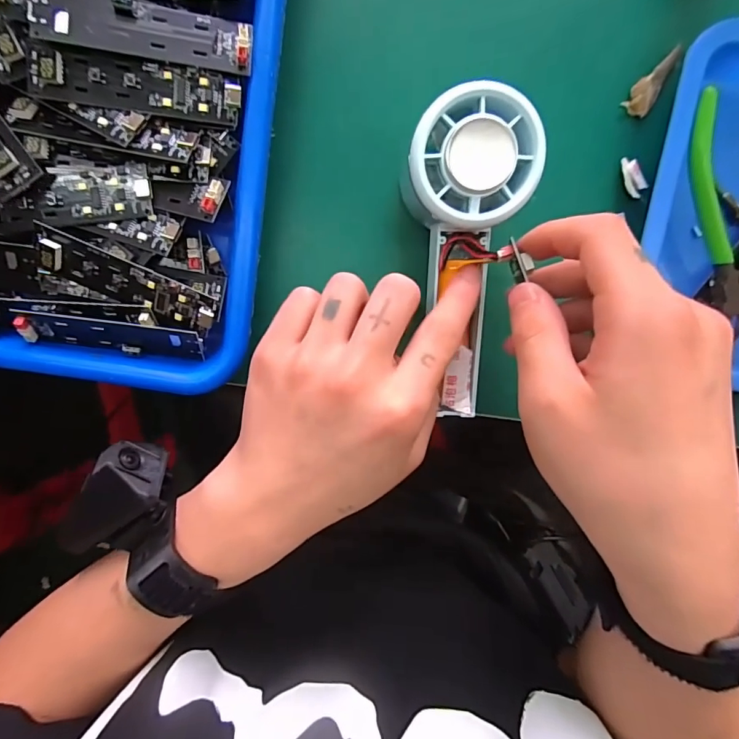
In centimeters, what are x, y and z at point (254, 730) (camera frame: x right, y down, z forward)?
(-6.2, 19.3, 23.4)

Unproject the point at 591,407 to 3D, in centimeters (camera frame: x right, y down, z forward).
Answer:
(7.6, 1.3, 15.9)

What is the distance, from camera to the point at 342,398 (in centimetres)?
18.2

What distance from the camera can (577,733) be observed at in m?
0.231

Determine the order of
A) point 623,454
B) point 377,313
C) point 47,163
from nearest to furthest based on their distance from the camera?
point 623,454
point 377,313
point 47,163

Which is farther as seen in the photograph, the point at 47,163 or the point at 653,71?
the point at 653,71

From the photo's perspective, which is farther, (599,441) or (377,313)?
(377,313)

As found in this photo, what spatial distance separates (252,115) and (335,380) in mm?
136

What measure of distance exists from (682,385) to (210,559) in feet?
0.678

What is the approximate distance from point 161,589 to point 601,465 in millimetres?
197

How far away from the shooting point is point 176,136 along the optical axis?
208mm

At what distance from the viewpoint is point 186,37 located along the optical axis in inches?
7.86

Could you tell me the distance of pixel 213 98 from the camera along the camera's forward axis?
0.209m

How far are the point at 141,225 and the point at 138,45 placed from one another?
0.077m

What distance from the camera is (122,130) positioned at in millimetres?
201

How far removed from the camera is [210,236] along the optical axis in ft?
0.775

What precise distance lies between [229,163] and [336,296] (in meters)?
0.095

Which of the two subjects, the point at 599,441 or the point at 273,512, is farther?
the point at 273,512

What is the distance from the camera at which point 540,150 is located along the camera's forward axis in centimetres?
19.8

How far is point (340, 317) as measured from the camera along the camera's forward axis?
0.644 ft

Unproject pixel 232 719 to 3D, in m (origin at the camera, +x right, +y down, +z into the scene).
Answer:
(-0.076, 0.192, 0.239)

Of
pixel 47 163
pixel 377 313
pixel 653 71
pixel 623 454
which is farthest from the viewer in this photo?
pixel 653 71

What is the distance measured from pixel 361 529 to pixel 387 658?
9.4 cm
